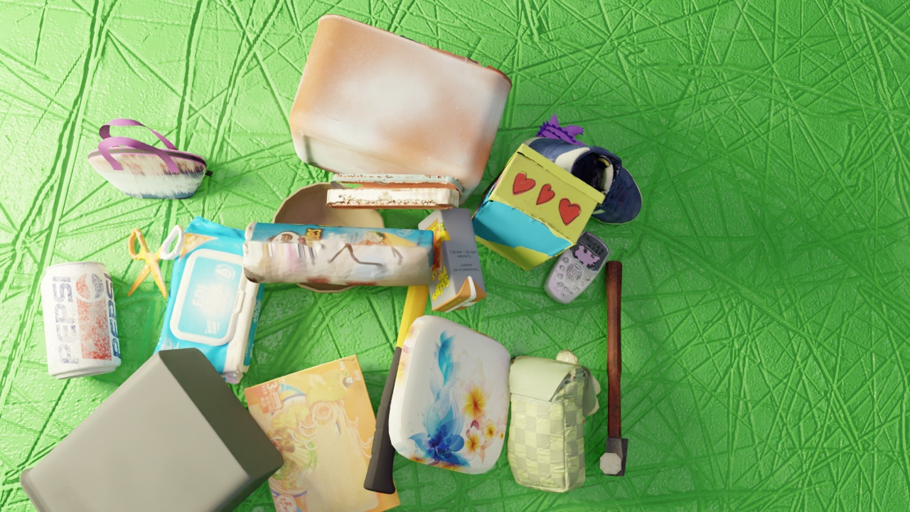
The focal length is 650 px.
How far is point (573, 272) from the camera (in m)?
0.938
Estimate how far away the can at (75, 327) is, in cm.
81.1
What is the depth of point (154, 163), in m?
0.778
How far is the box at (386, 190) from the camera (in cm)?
82.2
